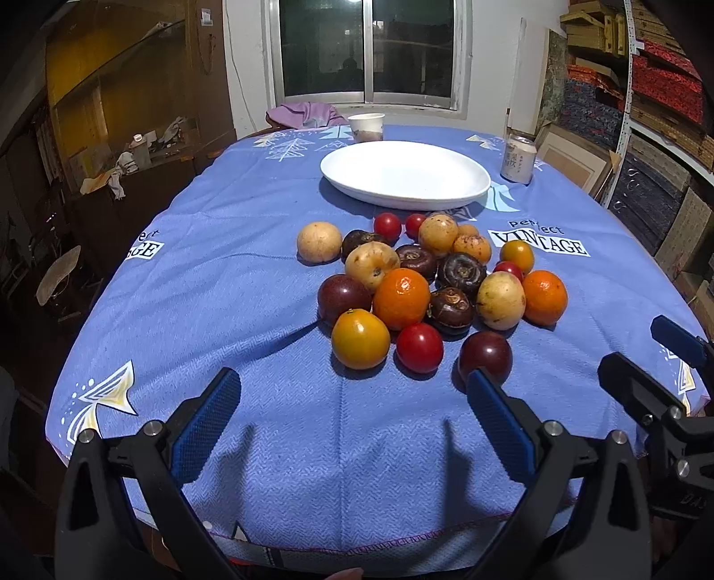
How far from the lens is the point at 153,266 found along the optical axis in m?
0.266

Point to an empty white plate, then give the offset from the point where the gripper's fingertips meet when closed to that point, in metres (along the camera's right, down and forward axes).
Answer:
(404, 174), offset (0.084, -0.229, 0.282)

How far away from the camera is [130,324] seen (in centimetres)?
20.5

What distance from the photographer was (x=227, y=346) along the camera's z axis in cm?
17.4

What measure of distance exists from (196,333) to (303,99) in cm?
169.6

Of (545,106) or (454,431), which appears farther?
(545,106)

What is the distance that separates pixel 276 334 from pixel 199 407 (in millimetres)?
115

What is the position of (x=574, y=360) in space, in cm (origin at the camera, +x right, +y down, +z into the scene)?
(17.7, 5.3, 16.2)

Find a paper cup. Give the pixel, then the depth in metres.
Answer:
[366, 127], 0.454 metres

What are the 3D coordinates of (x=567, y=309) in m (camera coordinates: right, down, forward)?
(0.215, 0.015, 0.213)

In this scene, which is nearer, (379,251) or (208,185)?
(379,251)

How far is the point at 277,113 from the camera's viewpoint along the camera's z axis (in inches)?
42.95

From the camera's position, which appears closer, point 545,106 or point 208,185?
point 208,185

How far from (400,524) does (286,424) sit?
0.090m

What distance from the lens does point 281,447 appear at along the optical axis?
0.139 meters

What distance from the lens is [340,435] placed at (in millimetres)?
147

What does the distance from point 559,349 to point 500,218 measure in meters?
0.225

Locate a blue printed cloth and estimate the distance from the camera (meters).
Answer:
[250, 267], 0.258 meters

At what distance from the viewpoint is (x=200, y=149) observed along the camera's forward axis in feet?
3.172

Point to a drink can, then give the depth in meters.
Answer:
[517, 159], 0.404 meters

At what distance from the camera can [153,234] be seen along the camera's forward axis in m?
0.315
